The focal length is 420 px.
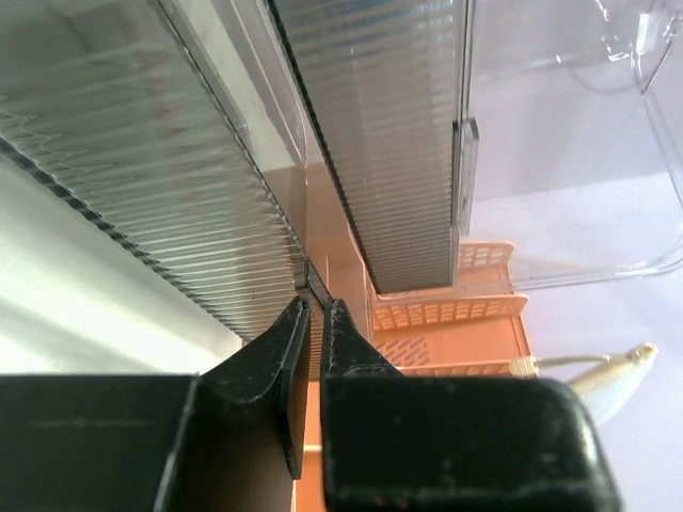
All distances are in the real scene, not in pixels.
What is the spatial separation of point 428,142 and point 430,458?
0.137 metres

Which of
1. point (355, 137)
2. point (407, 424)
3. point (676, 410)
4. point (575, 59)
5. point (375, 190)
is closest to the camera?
point (407, 424)

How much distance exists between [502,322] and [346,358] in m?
0.555

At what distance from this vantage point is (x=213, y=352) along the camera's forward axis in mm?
274

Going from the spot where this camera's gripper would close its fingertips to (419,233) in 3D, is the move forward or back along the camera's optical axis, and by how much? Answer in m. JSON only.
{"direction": "forward", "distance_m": 0.060}

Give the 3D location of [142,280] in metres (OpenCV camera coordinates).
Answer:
(-0.097, 0.010, 0.211)

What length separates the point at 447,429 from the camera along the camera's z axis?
0.031 meters

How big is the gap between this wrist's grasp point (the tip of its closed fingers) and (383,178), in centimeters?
5.9

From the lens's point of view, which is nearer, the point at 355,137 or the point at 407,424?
the point at 407,424

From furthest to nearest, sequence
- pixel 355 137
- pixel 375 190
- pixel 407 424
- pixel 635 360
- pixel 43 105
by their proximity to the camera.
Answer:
pixel 635 360 > pixel 375 190 > pixel 355 137 > pixel 43 105 > pixel 407 424

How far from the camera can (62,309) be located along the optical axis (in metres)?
0.161

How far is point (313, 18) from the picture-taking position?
0.360ft

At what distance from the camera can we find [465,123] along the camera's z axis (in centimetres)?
14.3

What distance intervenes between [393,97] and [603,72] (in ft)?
1.457

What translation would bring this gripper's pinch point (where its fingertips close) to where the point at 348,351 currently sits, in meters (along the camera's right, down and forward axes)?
(0.009, 0.004, -0.056)

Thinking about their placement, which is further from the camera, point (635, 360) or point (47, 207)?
point (635, 360)

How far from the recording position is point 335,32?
0.372 ft

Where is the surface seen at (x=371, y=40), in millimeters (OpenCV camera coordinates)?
(11, -61, 116)

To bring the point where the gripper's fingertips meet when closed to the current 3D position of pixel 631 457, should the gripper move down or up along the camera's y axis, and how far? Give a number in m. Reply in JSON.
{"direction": "down", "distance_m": 0.239}

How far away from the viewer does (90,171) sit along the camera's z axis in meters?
0.138

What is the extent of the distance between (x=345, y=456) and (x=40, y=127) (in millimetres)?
139

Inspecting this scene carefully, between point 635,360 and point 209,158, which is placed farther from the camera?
point 635,360

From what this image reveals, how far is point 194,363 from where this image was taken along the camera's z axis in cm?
24.9

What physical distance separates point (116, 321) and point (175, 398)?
0.180 m

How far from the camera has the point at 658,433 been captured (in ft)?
1.772

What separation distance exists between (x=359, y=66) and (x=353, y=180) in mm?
53

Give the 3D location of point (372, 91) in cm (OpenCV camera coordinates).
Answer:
(1.2, -5.3, 13.1)
